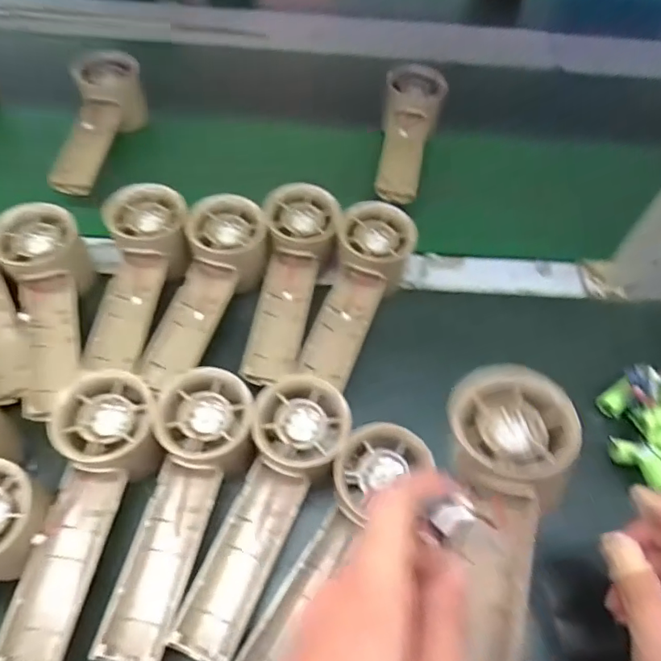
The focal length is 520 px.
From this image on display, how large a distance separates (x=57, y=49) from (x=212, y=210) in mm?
327

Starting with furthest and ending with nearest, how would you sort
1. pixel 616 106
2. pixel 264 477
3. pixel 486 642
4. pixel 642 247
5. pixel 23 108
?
pixel 23 108
pixel 616 106
pixel 642 247
pixel 264 477
pixel 486 642

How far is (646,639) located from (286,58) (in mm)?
581

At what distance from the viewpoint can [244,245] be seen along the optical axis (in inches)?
15.03

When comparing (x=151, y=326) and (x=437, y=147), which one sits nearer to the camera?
(x=151, y=326)

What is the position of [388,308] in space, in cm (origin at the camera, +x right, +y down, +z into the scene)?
(7.6, -2.9, 66.7)

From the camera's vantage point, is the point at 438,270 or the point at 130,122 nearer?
the point at 438,270

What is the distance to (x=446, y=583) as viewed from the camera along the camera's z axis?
0.679 ft

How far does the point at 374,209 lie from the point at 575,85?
293 mm

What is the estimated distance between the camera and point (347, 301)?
0.391 meters

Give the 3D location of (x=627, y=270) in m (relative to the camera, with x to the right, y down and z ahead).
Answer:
(0.244, -0.049, 0.423)

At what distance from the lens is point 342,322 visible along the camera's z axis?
36.9cm

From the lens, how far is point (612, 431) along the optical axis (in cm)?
37.3

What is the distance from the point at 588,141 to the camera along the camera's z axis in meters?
0.512

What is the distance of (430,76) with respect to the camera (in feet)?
1.653

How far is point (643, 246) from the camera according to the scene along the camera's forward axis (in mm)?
406

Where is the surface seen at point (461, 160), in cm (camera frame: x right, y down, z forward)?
(16.3, -21.2, 64.1)

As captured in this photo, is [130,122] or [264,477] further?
[130,122]

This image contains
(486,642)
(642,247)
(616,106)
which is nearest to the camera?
(486,642)

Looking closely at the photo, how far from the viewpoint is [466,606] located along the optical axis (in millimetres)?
205

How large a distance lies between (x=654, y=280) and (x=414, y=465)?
25.7 cm

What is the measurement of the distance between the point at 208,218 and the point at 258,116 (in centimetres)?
25.3

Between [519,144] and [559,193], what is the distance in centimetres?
8.0
